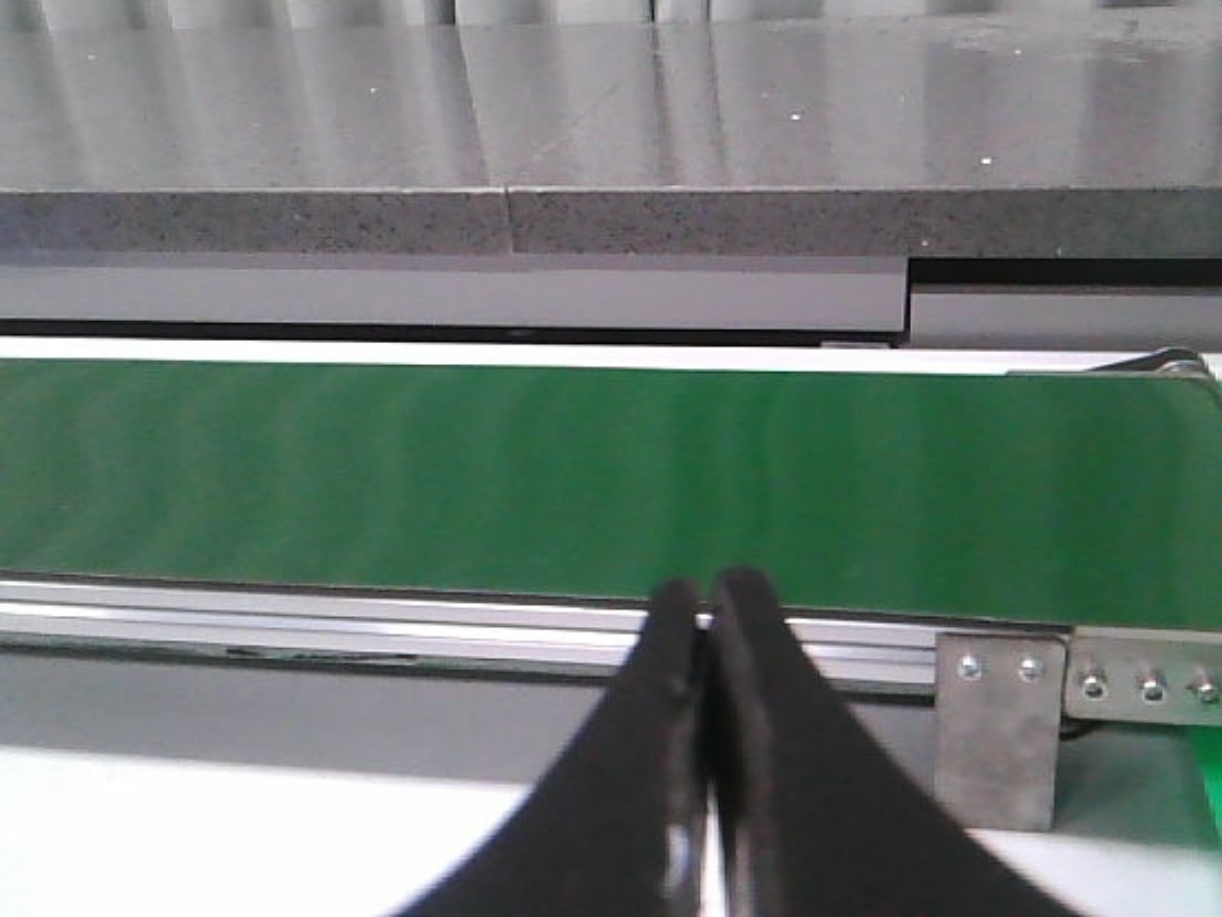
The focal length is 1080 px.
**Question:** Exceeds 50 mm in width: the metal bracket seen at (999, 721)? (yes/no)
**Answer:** No

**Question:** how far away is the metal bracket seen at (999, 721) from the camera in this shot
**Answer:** 298 mm

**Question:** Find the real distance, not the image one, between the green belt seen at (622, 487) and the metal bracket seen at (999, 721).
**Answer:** 139 mm

